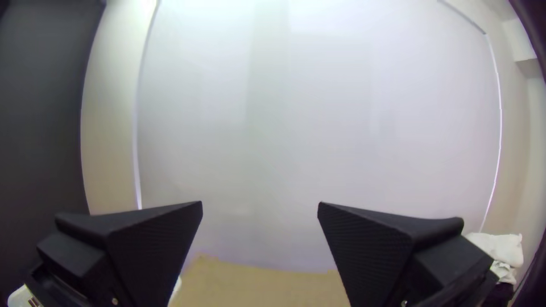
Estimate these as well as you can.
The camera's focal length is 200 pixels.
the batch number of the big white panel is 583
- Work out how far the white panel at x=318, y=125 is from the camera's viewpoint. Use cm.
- 59.2 centimeters
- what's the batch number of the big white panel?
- 583
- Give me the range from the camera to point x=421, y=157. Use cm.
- 54.5 centimeters
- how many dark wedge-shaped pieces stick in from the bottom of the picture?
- two
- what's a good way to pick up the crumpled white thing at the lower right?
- pinch a fold and lift gently
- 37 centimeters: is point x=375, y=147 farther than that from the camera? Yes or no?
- yes
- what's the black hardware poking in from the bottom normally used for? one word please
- gripping
